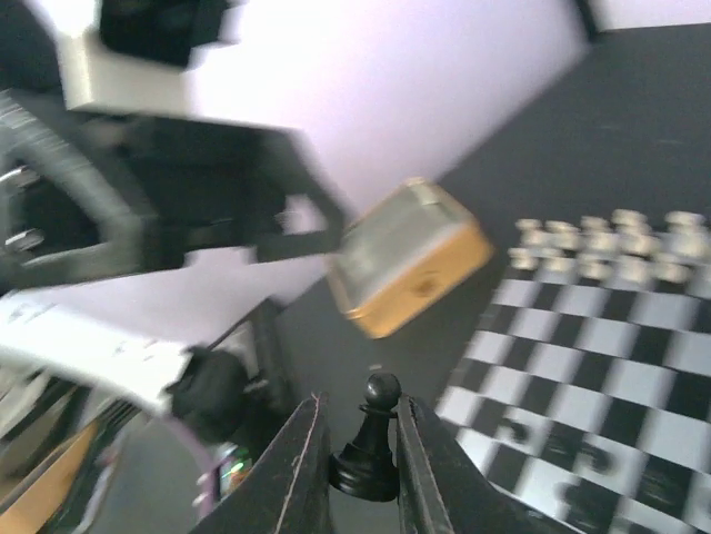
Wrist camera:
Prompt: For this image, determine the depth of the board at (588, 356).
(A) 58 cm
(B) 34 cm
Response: B

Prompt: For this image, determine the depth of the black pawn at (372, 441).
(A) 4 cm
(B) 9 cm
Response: B

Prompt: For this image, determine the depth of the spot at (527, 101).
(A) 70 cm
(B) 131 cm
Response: A

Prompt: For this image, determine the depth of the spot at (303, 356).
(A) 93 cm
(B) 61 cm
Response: B

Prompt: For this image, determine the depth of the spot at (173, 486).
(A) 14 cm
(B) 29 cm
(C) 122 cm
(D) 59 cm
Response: D

